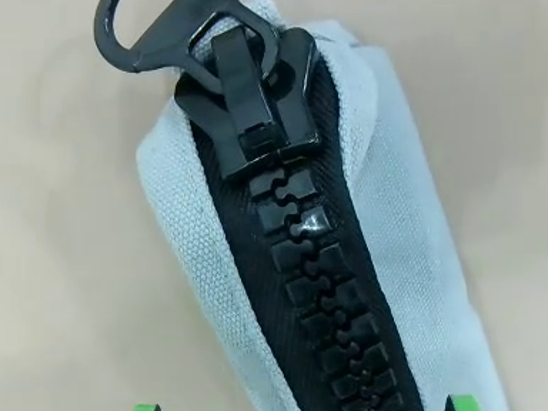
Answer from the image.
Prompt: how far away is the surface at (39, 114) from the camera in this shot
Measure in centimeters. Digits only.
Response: 19.2

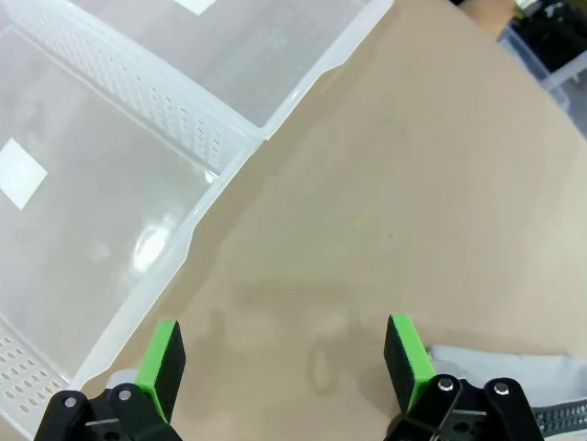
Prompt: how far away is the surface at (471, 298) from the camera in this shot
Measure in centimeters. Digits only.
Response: 29.1

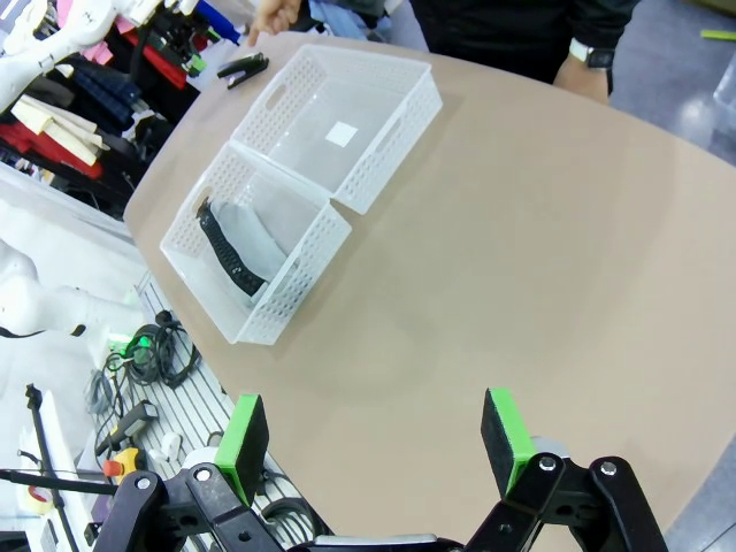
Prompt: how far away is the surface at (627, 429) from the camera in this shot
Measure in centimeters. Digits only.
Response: 31.6

